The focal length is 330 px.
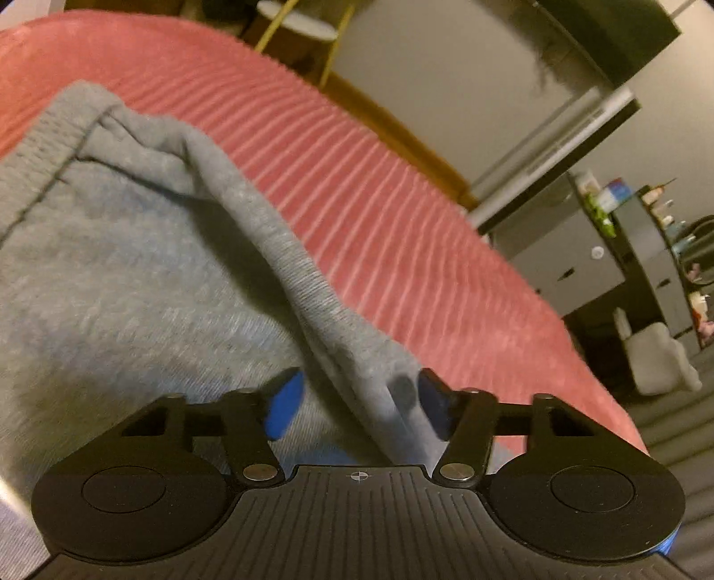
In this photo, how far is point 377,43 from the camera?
52.01 inches

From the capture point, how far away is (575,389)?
340 millimetres

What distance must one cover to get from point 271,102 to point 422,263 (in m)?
0.20

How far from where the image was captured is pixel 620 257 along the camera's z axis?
112.4cm

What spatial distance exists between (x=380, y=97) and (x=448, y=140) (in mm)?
423

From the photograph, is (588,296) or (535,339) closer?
(535,339)

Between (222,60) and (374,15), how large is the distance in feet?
5.00

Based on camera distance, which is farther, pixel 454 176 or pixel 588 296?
pixel 454 176

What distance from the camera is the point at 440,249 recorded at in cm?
28.9

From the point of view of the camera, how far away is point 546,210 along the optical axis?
1.25 meters

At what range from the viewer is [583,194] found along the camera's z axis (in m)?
1.19

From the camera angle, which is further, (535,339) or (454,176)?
(454,176)

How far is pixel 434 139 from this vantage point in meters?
1.59

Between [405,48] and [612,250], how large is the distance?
1343 mm

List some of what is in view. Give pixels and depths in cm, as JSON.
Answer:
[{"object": "pink blanket", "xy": [402, 214], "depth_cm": 28.0}]

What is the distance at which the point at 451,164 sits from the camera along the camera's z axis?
164.6cm

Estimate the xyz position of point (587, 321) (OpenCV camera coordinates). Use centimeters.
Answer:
(116.4, 12.4, 141.6)

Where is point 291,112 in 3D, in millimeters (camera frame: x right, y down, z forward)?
(-62, -168, 266)
